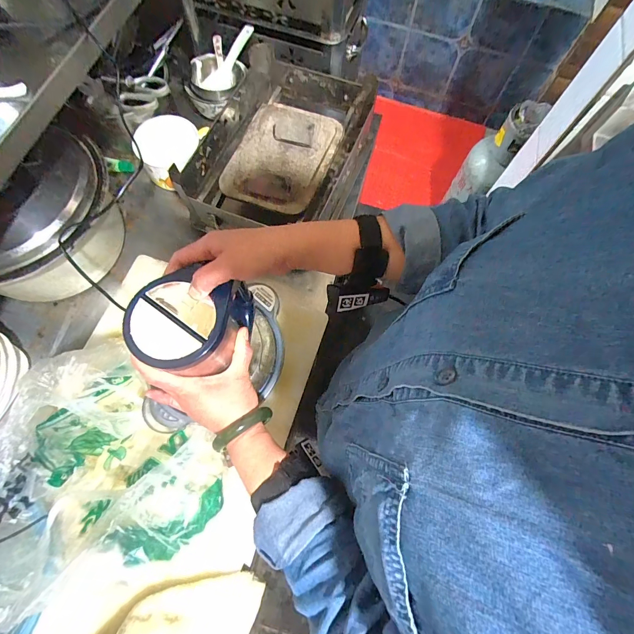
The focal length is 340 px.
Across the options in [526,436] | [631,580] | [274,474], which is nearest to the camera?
[631,580]

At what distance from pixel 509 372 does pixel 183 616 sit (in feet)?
1.817

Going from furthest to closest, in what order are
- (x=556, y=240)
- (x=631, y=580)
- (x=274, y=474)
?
(x=274, y=474), (x=556, y=240), (x=631, y=580)

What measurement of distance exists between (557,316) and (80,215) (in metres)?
0.646

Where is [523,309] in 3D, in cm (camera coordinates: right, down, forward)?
(10.3, -0.4, 17.0)

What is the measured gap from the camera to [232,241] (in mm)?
331

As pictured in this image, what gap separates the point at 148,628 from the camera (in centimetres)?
44.2

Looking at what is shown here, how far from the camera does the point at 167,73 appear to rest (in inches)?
27.08

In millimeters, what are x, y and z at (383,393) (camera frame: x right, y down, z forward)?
(48, 56, 249)

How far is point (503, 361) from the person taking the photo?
0.547 feet

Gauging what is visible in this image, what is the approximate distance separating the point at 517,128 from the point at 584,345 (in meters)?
1.493

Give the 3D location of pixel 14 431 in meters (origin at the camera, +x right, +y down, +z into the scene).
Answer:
(-0.371, 0.141, 0.417)

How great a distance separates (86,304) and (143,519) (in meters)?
0.441

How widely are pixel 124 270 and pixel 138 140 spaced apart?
0.275m

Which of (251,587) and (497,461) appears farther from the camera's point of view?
(251,587)

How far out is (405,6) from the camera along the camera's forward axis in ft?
5.929

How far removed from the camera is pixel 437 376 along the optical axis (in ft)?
0.619

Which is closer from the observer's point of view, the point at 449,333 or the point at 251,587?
the point at 449,333

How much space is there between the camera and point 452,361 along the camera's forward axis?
0.188 meters

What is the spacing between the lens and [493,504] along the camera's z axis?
0.468 ft

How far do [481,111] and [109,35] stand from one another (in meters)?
2.276

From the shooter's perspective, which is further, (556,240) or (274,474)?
(274,474)

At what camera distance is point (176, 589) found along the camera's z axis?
0.475 meters
